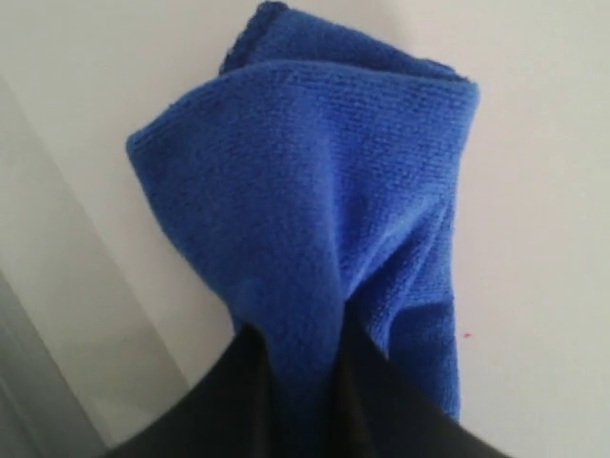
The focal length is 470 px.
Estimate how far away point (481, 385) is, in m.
0.138
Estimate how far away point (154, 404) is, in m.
0.130
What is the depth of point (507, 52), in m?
0.140
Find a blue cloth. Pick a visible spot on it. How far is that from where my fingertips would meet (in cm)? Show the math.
Where the fingertips would meet: pixel (301, 334), depth ≈ 12.0 cm
Blue cloth: pixel (299, 176), depth ≈ 9.8 cm
Ahead = object depth - fingertip depth = 9.8 - 12.0 = -2.2 cm
Right of the fingertips ≈ 0.0 cm
Down from the fingertips ≈ -3.9 cm
Total distance = √(ahead² + right² + down²) = √((-2.2)² + 0.0² + (-3.9)²) = 4.5 cm
